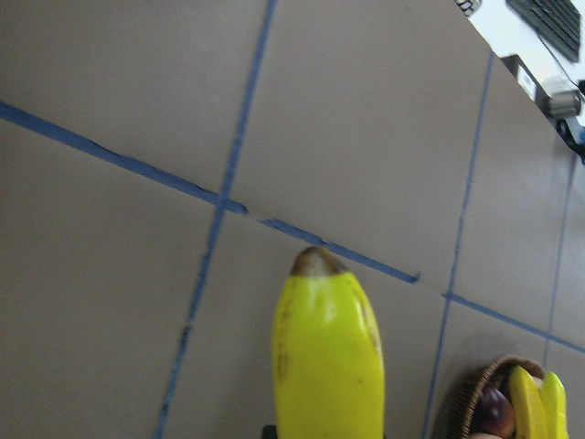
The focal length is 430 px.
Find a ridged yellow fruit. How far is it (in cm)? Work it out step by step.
Pixel: (327, 365)
Edges: (271, 342), (379, 342)
Apparent span = 379 − 271 = 108 px
True span ≈ 3.9 cm
Distance = focal length × true span / apparent span = 430 × 3.9 / 108 = 15.5 cm
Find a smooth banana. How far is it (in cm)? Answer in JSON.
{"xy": [525, 384], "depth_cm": 58.7}
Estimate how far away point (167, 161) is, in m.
0.341
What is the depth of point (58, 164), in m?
0.295
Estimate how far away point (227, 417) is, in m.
0.377
